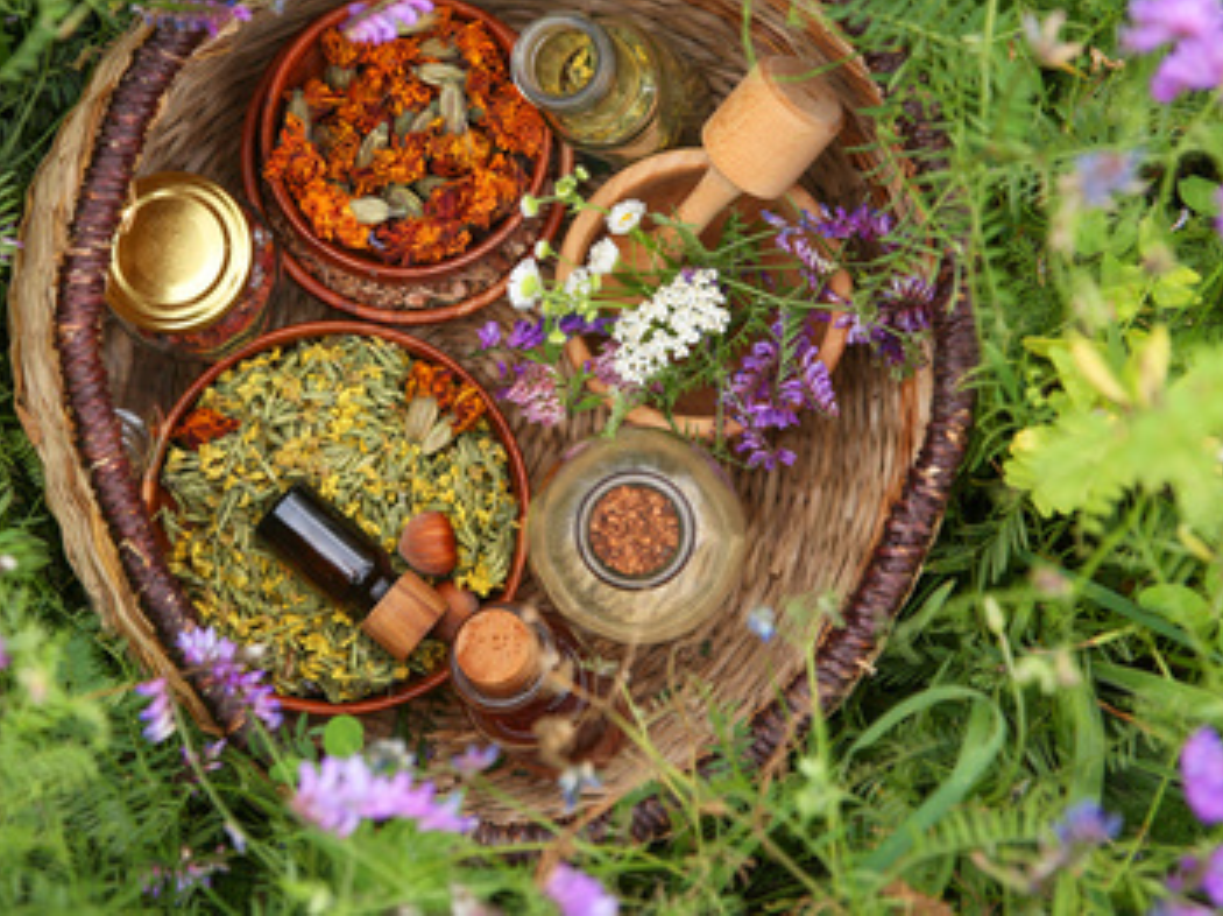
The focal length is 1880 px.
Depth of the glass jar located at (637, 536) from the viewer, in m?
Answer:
0.617 m
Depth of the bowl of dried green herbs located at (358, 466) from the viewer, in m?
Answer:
0.670 m
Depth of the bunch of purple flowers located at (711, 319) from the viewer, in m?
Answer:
0.598 m
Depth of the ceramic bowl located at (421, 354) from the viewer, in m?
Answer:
0.676 m
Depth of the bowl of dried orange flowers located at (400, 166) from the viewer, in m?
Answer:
0.675 m
